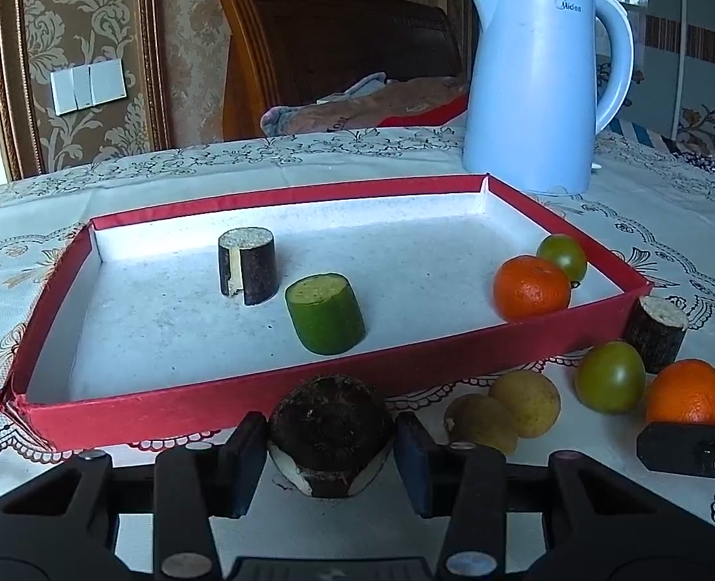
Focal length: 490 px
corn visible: No
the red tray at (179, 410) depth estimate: 17.2 centimetres
